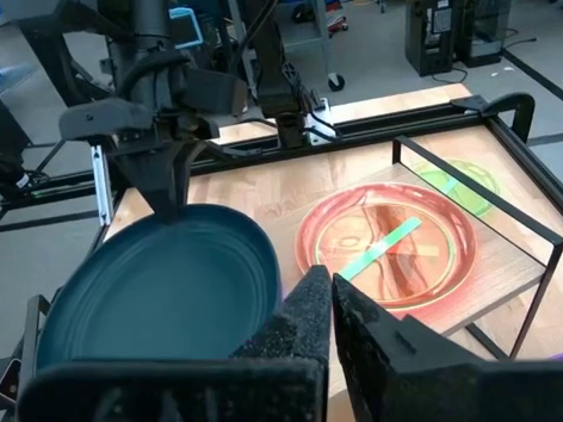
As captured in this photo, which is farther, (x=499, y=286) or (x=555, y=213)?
(x=555, y=213)

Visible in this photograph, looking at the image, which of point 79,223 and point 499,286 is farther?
point 79,223

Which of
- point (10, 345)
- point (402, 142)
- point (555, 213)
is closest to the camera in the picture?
point (402, 142)

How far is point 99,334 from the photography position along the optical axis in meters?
0.324

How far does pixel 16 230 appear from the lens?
232.6 centimetres

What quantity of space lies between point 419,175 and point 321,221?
13.0cm

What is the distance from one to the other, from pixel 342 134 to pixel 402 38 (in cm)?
314.8

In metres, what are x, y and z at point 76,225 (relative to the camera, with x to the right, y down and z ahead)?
(-1.193, 0.088, 2.254)

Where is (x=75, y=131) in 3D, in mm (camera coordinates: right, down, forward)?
(-143, -55, 270)

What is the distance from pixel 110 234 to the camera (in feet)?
2.290

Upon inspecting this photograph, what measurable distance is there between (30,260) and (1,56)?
2.770m

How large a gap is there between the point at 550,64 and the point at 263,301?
3201 millimetres

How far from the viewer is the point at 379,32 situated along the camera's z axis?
364.5 centimetres

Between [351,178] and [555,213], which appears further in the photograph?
[351,178]

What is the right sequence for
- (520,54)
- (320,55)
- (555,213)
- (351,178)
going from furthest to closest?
(320,55) > (520,54) > (351,178) > (555,213)

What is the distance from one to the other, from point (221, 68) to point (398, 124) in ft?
8.190

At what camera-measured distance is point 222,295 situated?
1.096ft

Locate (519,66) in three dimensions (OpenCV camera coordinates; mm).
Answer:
(1710, -1040, 2724)

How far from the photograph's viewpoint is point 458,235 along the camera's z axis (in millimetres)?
339

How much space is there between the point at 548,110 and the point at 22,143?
3.770 m

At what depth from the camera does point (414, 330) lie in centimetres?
6.8

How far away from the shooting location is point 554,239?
28.6 centimetres

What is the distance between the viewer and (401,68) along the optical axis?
2965mm
